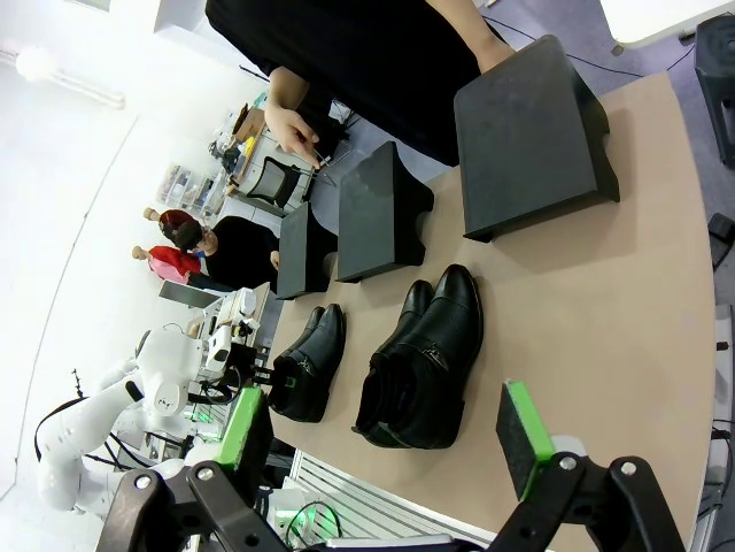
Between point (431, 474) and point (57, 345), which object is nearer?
point (431, 474)

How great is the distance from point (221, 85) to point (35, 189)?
116.48 inches

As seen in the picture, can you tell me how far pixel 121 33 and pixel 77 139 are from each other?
1.718 m

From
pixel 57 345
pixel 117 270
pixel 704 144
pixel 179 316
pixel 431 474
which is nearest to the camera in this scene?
pixel 431 474

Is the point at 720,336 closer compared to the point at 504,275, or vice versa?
the point at 504,275

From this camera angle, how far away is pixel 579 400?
0.400 m

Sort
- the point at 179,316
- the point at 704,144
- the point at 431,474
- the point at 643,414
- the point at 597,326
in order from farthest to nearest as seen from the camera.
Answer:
the point at 179,316 > the point at 704,144 > the point at 431,474 > the point at 597,326 > the point at 643,414

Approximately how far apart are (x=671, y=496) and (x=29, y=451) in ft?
18.284

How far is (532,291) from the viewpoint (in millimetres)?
514

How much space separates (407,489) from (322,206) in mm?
4558

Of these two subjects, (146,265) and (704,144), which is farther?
(146,265)

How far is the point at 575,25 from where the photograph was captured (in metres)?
1.829

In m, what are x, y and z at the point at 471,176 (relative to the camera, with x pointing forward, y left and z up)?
(0.571, -0.147, 0.155)

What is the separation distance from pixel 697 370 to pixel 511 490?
9.81 inches

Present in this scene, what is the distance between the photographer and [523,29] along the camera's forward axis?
2259 millimetres

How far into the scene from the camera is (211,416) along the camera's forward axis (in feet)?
7.841

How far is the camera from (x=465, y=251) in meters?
0.661

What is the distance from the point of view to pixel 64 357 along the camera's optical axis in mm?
4044

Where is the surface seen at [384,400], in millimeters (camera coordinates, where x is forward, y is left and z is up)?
(547, -20, -157)

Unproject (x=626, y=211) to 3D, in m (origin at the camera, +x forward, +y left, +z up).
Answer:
(0.422, -0.305, 0.087)

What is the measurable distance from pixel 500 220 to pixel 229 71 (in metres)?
5.426

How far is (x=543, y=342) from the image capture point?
472mm

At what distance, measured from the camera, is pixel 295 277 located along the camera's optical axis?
1.092 meters
